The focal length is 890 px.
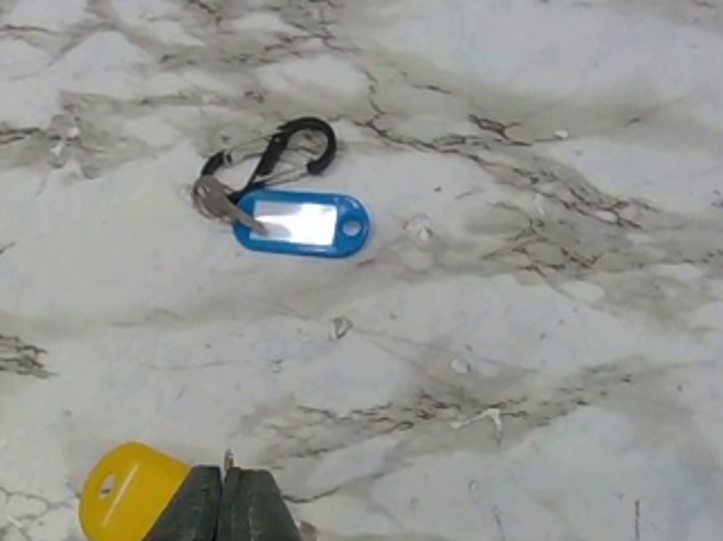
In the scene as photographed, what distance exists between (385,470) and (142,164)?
5.93 inches

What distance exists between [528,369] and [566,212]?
5.8 centimetres

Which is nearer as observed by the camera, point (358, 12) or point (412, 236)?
point (412, 236)

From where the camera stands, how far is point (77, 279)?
31.4 centimetres

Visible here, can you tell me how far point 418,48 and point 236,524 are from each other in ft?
0.878

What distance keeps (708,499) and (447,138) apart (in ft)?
0.488

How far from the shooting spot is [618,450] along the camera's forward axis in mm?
268

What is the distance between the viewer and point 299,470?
0.273 metres

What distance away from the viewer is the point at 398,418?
279 millimetres

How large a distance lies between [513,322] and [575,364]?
0.078 feet

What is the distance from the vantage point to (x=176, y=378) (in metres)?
0.292

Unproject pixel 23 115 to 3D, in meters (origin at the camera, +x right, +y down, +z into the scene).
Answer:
(-0.137, -0.063, 0.354)

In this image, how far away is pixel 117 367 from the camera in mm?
296

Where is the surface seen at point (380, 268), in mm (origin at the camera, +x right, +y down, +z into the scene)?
(6, 0, 305)

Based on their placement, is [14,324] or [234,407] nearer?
[234,407]

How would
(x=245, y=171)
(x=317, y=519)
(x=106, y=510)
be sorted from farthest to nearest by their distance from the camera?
(x=245, y=171) > (x=317, y=519) > (x=106, y=510)

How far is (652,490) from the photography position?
261 mm

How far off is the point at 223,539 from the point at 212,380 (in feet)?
0.622

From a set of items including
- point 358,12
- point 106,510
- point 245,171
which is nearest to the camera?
point 106,510

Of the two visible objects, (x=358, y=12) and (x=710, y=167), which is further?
(x=358, y=12)

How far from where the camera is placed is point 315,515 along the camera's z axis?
0.872 ft

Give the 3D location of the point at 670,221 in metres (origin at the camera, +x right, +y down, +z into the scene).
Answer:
(0.100, -0.015, 0.303)

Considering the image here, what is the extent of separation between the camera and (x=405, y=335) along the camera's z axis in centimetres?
29.2
